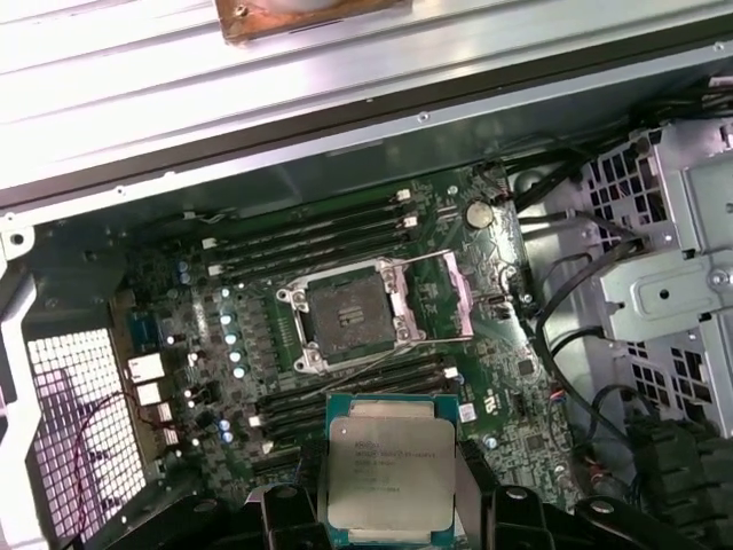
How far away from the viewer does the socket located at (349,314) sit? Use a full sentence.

The camera's distance to the socket located at (349,314) comes out to 34.6 centimetres.

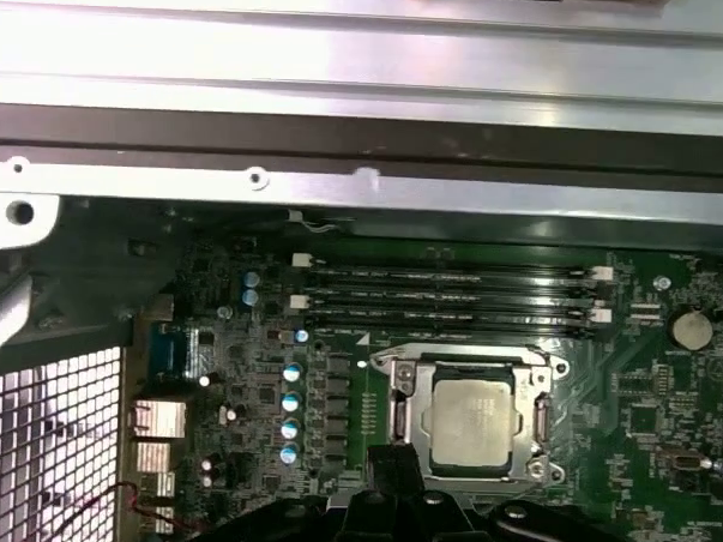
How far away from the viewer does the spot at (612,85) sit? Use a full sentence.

The camera's distance to the spot at (612,85) comes out to 27.5 centimetres.

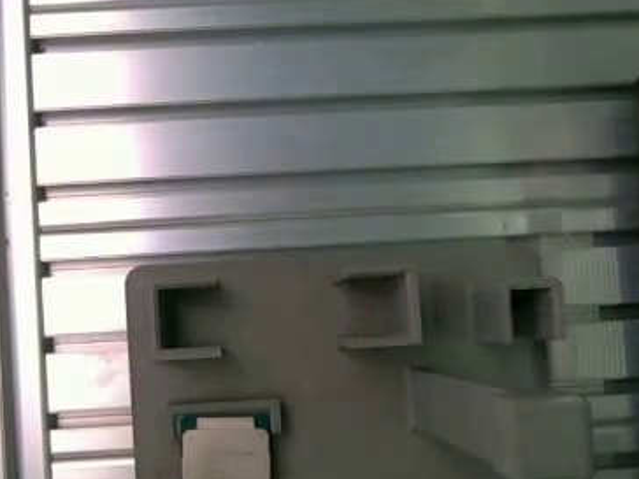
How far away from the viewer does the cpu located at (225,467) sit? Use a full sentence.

The camera's distance to the cpu located at (225,467) comes out to 33.2 centimetres.

